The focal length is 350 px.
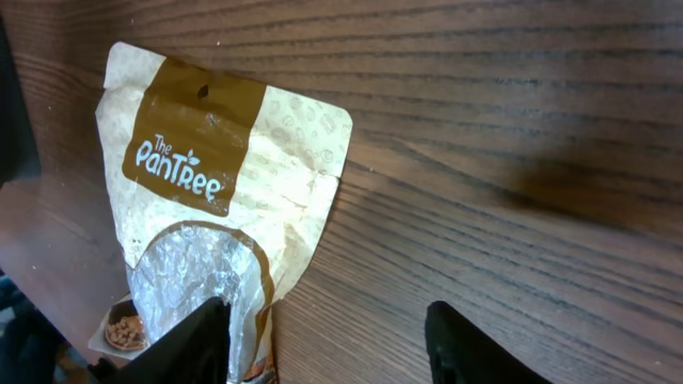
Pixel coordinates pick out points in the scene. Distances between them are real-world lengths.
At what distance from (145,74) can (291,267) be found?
128 mm

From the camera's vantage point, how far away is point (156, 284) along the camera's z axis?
187mm

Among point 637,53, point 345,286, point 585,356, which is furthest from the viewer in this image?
point 345,286

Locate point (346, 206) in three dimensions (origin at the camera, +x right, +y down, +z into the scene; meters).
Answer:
(0.003, 0.007, 0.151)

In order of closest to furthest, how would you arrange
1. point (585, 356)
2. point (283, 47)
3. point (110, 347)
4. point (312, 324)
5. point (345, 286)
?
point (585, 356) → point (283, 47) → point (345, 286) → point (312, 324) → point (110, 347)

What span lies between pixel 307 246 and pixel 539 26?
12.3 cm

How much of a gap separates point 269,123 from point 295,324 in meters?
0.115

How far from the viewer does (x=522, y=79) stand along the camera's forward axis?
0.331ft

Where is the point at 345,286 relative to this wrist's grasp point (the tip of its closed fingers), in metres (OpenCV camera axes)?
(0.003, 0.011, 0.070)

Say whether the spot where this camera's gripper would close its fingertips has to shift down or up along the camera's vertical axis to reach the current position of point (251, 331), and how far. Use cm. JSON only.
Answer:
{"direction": "down", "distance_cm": 4.0}

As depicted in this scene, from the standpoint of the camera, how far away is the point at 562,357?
11.8 cm

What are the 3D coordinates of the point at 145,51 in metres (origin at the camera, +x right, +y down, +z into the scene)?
(-0.105, -0.075, 0.186)

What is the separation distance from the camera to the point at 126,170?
17.8 centimetres

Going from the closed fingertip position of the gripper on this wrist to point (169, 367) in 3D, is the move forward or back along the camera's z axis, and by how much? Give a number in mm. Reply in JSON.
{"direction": "back", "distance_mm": 34}

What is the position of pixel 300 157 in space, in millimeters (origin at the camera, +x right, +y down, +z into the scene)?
(-16, -14, 147)

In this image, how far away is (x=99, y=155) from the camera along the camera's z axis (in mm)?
272

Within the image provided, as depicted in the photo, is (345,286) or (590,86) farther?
(345,286)

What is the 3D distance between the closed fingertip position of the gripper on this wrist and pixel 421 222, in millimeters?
55

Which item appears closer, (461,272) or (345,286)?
(461,272)

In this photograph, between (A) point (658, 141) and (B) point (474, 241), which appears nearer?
(A) point (658, 141)

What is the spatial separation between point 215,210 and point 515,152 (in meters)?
0.128

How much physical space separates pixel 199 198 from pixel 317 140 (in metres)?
0.065

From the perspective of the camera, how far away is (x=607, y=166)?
96 mm

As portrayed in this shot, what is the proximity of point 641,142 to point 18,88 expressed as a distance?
0.455 meters

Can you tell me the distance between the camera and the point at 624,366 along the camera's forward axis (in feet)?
0.354

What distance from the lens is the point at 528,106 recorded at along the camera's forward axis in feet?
0.334

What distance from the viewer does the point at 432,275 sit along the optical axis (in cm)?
13.7
